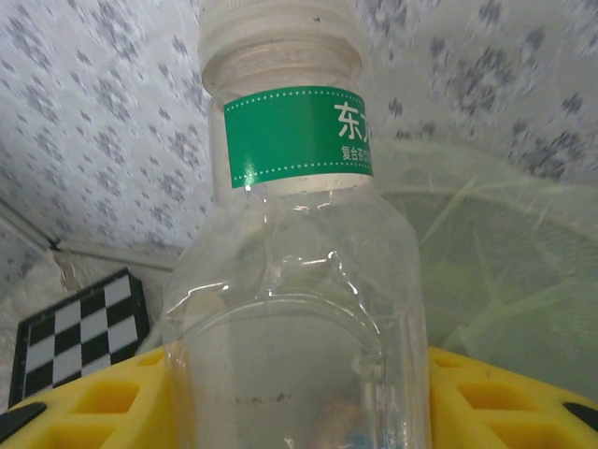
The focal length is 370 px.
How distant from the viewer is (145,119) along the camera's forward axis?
0.385 metres

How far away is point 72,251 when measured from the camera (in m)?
0.713

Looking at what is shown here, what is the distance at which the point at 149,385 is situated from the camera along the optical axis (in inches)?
2.74

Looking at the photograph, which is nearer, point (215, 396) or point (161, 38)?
point (215, 396)

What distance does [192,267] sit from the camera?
0.076 metres

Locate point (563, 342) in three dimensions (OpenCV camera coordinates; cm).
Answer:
(14.9, 6.7, 20.4)

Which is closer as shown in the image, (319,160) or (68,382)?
(319,160)

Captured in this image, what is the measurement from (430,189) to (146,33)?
0.264 meters

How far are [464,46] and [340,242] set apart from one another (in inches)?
8.85

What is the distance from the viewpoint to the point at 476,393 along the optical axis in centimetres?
6.9

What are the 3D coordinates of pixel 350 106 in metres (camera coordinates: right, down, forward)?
(0.012, -0.027, 0.083)

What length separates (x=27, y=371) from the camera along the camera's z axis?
491 millimetres

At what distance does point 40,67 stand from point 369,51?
13.47 inches

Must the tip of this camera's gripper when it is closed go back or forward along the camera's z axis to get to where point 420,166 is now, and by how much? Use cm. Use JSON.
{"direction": "forward", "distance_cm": 11.4}

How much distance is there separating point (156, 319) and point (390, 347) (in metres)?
0.549

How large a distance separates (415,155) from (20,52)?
407 millimetres

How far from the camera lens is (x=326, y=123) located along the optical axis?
0.258ft

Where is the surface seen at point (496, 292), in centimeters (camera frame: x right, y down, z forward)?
(12.3, 4.2, 22.7)

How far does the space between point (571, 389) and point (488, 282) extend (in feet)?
0.255

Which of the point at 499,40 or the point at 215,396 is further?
the point at 499,40

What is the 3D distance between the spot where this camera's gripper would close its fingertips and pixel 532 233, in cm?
15.4

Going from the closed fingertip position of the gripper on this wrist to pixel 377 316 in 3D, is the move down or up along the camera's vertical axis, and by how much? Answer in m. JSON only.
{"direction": "up", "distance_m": 0.019}

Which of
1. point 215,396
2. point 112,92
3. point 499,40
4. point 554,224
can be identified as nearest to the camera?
point 215,396

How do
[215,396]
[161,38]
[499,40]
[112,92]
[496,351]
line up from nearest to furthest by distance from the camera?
1. [215,396]
2. [499,40]
3. [496,351]
4. [161,38]
5. [112,92]

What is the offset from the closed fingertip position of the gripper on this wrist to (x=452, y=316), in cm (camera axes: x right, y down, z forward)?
(11.5, 3.4, 18.3)

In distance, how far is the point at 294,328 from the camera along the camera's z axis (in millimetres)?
64

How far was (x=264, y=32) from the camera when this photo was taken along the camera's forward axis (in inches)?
3.12
